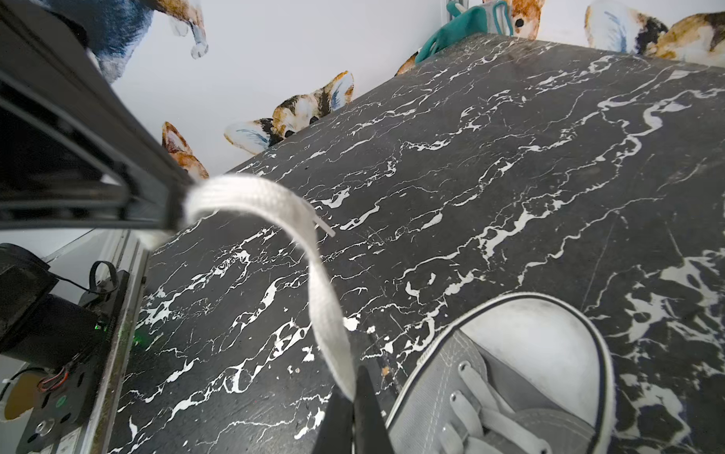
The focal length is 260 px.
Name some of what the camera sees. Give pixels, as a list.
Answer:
- lace [318,276]

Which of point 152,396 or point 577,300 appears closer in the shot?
point 577,300

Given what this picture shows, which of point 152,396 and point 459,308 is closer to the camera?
point 459,308

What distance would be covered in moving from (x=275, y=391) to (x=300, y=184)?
261 millimetres

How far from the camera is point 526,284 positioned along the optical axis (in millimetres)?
212

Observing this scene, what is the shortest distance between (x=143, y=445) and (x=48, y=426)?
124mm

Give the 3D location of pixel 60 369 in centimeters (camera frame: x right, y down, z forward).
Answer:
(-34.4, 15.1, 28.5)

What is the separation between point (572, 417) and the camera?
131mm

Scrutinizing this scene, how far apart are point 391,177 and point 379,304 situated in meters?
0.17

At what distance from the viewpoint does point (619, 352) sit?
170 millimetres

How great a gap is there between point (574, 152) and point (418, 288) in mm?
215

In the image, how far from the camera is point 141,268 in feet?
1.25

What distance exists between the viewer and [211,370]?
24.4cm

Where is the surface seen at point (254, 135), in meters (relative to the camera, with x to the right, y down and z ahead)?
(-0.234, -0.182, 0.560)

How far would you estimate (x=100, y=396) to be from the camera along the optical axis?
261 mm

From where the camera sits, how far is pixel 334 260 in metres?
0.28

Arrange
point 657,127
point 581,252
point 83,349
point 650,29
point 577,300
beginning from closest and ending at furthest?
point 577,300
point 581,252
point 657,127
point 83,349
point 650,29

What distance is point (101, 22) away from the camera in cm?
38.3
